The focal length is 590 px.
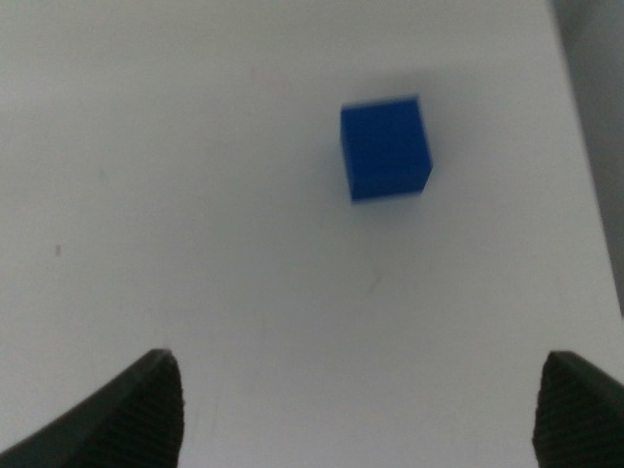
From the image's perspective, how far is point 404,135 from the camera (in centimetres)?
36.6

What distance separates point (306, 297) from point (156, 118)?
172 mm

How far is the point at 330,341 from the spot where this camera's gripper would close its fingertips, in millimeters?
268

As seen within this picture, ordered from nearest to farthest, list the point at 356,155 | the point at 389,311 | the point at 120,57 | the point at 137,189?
the point at 356,155, the point at 389,311, the point at 137,189, the point at 120,57

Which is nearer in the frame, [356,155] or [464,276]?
[356,155]

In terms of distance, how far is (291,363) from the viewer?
381 mm

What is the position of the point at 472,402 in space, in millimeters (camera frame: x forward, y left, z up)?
(369, -101, -106)

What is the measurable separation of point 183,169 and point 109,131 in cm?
6.3

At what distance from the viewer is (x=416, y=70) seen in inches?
17.12

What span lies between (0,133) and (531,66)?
1.283 ft

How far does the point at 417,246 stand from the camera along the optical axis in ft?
1.31

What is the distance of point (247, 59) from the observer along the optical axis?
0.44 m

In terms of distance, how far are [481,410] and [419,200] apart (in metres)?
0.14

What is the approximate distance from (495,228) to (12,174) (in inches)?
13.48

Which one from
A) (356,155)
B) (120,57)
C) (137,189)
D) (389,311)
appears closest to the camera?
(356,155)

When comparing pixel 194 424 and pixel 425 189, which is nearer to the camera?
pixel 194 424

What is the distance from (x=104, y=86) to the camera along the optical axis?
44.2 centimetres

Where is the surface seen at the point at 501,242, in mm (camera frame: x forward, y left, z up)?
(396, -128, -6)

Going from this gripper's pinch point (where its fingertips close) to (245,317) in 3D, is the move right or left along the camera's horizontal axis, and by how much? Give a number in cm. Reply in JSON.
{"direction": "left", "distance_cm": 5.3}

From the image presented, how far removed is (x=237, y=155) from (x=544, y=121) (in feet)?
0.72

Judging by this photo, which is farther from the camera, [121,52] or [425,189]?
[121,52]

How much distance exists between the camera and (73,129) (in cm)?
43.3

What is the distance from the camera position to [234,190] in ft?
1.36

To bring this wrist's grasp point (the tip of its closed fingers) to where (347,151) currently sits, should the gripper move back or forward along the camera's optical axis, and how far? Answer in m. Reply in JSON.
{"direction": "forward", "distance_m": 0.252}

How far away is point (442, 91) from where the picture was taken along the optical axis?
429mm

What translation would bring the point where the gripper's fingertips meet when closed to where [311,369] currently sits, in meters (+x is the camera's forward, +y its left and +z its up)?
(0.261, 0.009, -0.055)

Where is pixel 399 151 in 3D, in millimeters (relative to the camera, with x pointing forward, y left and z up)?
(363, -54, 51)
